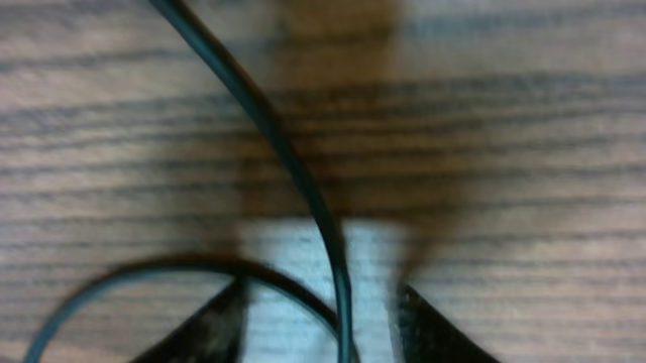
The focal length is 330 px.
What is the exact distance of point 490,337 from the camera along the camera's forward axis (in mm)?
104

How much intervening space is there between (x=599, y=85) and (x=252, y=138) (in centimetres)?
7.8

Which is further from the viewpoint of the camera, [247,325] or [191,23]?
[247,325]

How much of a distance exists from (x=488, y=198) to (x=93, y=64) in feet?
0.322

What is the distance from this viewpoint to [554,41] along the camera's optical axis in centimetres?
6.8

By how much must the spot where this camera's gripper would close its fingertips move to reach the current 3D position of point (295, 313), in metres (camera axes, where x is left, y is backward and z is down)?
(0.008, -0.006, 0.007)

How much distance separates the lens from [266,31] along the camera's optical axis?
2.69 inches

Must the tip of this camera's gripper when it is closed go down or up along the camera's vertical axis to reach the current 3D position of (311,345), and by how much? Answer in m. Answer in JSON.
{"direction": "down", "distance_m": 0.020}

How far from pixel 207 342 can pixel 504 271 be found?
80mm

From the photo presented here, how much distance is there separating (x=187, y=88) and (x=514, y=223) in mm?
88

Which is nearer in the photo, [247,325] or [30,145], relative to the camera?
[30,145]

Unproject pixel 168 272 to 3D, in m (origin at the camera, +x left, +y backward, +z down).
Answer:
(0.046, -0.095, 0.026)

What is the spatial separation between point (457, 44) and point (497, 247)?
0.055 meters

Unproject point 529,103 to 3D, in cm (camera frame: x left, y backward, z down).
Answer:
(-4.6, -7.3, -1.8)

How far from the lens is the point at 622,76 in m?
0.070

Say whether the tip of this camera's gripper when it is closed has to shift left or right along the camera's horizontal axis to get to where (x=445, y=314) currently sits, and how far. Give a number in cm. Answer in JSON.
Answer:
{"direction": "right", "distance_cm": 3.8}

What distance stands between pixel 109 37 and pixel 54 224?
0.055 metres

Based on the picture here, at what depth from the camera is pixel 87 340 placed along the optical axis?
0.109 m

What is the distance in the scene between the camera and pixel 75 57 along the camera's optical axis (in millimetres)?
71

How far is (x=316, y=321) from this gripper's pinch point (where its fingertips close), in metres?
0.011

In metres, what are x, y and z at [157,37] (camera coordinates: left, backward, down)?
(0.035, -0.069, -0.031)

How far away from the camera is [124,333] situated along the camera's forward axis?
0.351 feet

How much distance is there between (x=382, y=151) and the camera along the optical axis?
7.8 centimetres

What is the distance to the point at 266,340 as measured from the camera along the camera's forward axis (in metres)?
0.106
